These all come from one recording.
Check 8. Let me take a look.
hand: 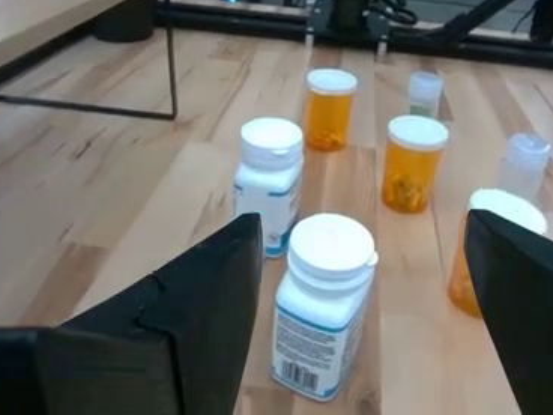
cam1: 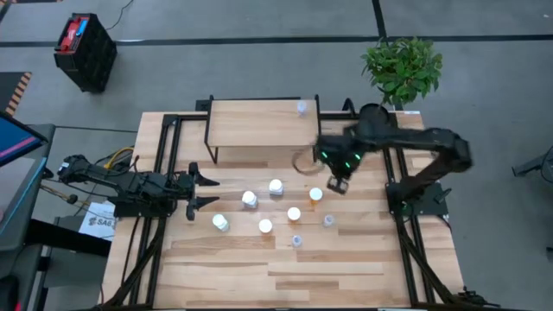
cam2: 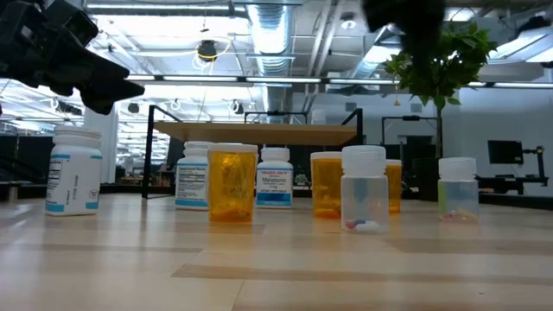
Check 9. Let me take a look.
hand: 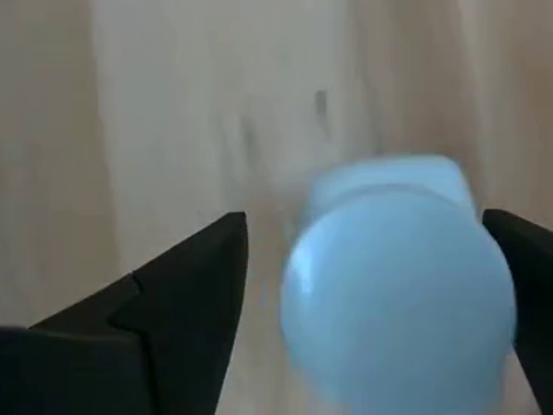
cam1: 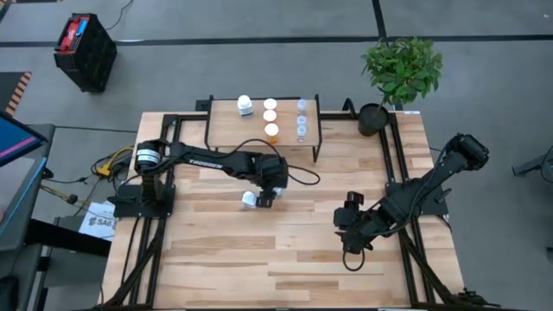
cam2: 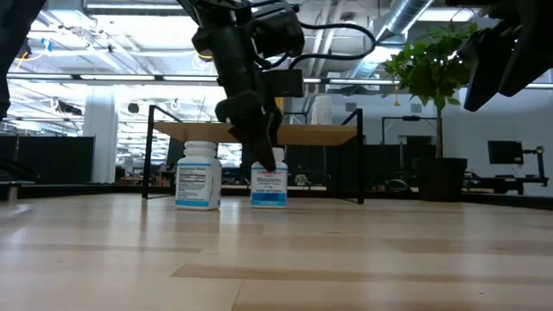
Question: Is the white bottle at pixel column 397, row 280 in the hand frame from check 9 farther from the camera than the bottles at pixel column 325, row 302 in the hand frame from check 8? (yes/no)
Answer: No.

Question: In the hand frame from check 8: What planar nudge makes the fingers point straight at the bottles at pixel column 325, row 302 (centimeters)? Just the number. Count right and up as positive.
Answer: [-0.8, -8.3]

